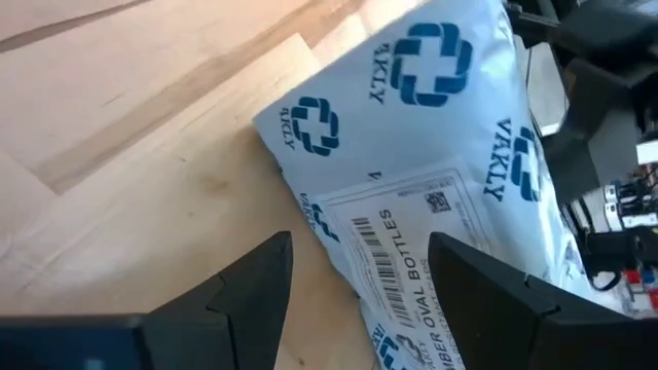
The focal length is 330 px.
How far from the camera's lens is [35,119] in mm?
117

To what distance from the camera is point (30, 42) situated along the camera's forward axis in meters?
0.121

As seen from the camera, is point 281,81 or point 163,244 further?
point 281,81

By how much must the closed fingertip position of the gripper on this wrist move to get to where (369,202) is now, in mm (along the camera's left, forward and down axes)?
(-6, 31, -13)

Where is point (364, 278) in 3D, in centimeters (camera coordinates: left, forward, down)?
(-1.6, 16.7, 4.4)

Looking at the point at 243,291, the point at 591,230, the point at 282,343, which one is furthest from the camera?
the point at 591,230

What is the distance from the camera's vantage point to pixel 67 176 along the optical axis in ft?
0.393

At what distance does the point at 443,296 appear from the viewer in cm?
9.5

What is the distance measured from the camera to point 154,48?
0.153 m

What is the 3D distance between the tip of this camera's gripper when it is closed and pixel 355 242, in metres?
0.049

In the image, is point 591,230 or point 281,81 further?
point 591,230

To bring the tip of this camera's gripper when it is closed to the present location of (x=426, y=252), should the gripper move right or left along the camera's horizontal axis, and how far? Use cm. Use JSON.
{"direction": "right", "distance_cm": 2.8}

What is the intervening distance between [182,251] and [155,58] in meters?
0.090

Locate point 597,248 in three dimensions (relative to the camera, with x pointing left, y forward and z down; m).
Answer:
(-0.440, 0.544, 0.097)

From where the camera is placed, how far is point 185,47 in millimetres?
164

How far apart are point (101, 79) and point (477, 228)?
6.22 inches

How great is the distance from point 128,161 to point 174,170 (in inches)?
0.72

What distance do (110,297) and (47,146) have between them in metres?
0.059

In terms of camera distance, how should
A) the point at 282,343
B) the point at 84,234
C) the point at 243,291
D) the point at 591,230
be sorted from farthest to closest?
the point at 591,230
the point at 282,343
the point at 84,234
the point at 243,291

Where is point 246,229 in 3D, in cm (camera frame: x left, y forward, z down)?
(4.3, 16.6, 2.0)

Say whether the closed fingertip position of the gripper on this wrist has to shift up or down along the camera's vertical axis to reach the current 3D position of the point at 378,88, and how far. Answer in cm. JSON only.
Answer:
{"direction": "up", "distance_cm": 5.3}

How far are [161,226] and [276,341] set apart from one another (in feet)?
0.264

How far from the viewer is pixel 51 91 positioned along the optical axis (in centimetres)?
12.2

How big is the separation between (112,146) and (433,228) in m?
0.131

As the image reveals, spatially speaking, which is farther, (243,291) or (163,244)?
(163,244)

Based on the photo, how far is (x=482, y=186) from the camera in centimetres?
10.9

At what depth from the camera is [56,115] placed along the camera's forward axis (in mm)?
121
